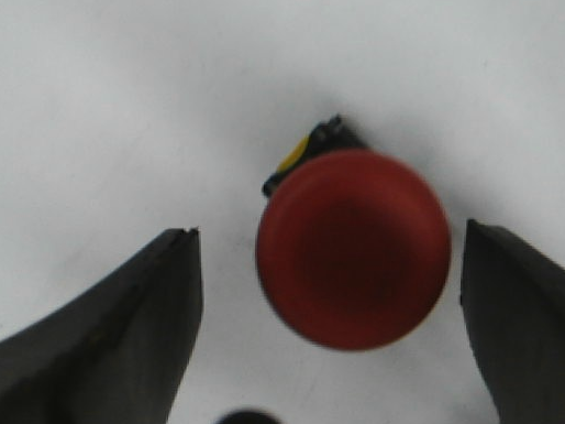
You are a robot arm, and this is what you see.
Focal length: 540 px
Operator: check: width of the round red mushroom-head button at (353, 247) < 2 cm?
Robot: No.
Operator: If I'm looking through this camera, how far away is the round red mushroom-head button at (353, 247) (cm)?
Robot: Approximately 10 cm.
